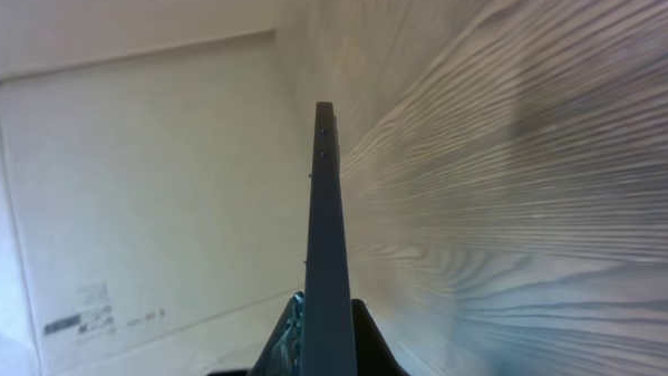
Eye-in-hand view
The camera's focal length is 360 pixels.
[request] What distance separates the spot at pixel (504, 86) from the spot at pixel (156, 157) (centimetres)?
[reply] 82.4 cm
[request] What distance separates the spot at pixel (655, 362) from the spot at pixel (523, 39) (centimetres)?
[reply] 18.6 cm
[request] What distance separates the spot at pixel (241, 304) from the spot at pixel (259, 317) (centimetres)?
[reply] 5.2 cm
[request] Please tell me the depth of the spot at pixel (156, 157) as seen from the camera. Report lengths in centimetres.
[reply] Maybe 85.8 cm.
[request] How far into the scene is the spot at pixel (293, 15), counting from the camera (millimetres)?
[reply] I'd say 649 mm.
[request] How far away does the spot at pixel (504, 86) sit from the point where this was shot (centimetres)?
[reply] About 22.6 cm.
